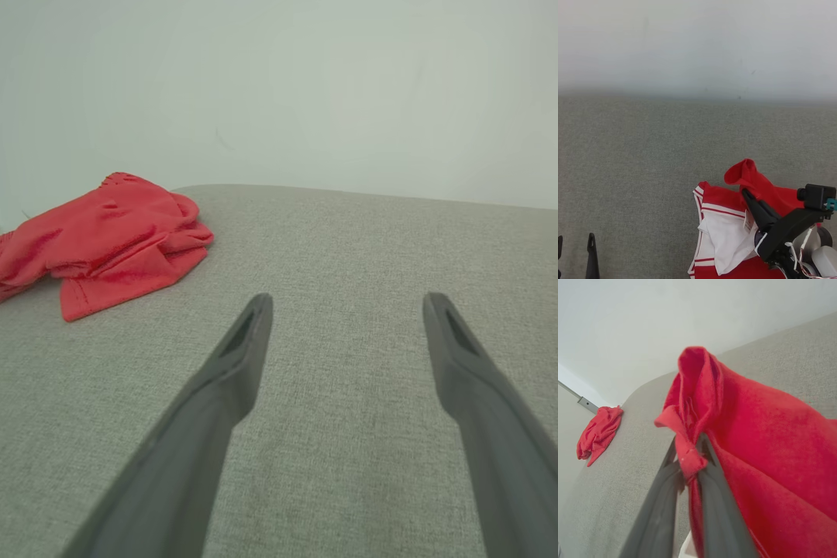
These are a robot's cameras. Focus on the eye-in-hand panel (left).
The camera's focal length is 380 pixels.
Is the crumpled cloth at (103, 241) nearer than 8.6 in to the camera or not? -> No.
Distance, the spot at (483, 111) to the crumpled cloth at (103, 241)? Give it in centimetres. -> 51.6 cm.
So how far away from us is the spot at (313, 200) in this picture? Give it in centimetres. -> 44.2 cm.
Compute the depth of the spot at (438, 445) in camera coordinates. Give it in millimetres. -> 177 mm.
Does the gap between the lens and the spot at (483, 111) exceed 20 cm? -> Yes.
